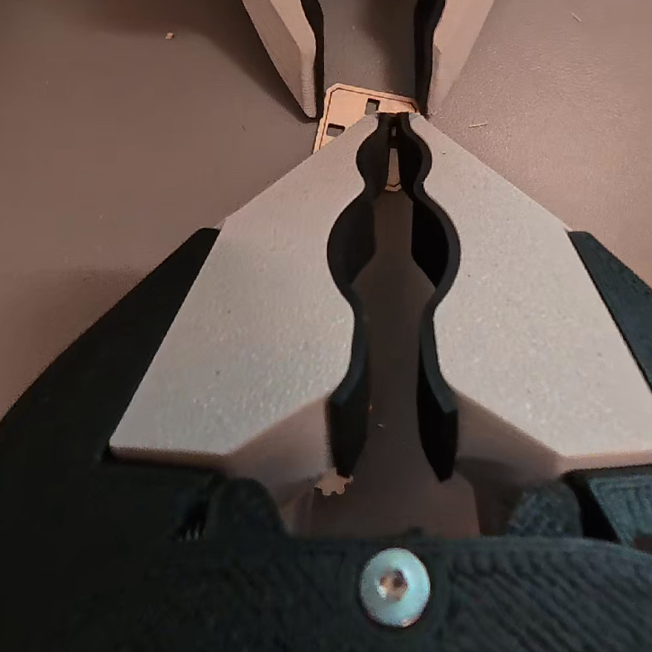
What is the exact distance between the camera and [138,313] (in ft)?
0.281

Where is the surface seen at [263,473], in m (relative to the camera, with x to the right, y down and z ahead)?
(-0.006, 0.015, 0.074)

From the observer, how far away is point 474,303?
8.2cm

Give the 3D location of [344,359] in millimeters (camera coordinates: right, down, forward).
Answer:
(3, 3, 78)

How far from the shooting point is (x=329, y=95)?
5.85 inches

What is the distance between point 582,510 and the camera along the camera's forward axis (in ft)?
0.209

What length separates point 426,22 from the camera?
120 mm

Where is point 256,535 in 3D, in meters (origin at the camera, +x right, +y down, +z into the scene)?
(-0.006, 0.018, 0.064)

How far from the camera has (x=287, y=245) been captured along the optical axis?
0.092 m

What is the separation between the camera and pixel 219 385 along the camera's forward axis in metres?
0.076

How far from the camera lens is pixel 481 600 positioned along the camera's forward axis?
55 millimetres

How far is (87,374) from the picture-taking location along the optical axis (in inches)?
3.13
